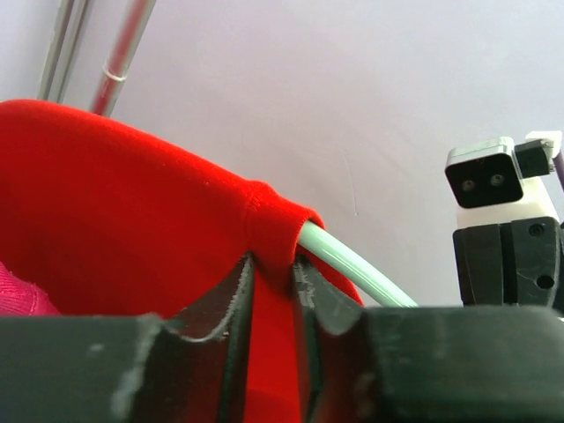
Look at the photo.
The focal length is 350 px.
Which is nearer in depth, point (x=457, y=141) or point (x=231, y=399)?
point (x=231, y=399)
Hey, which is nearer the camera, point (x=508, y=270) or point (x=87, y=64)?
point (x=508, y=270)
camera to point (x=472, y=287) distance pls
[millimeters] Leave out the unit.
218
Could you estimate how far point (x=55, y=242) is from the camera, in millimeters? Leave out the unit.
186
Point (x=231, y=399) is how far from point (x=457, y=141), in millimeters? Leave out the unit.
580
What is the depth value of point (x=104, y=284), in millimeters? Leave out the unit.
188
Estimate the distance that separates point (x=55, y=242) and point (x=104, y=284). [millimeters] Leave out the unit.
35
